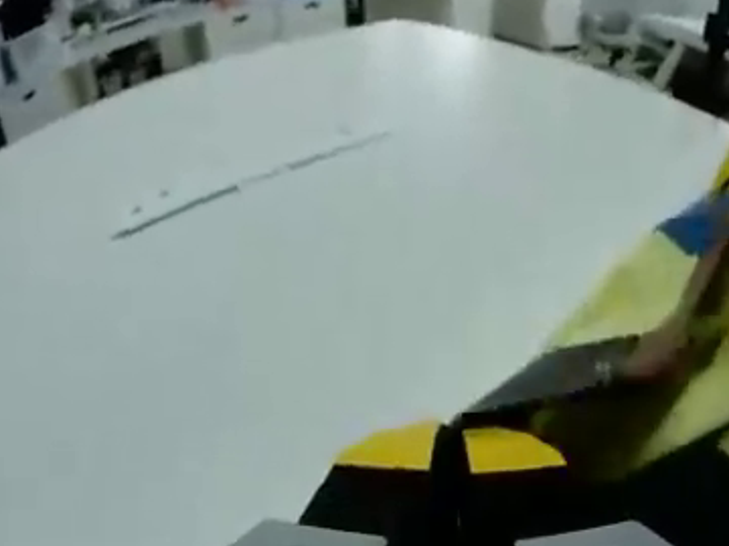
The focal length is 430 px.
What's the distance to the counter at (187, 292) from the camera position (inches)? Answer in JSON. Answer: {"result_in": 10.8}
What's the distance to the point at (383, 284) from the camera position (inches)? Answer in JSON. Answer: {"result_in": 10.3}
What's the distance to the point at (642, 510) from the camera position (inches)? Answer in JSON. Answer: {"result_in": 4.9}
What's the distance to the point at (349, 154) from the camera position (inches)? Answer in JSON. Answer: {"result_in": 15.8}
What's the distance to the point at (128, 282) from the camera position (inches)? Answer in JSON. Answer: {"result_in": 11.4}
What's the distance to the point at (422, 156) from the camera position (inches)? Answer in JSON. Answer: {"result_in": 15.1}
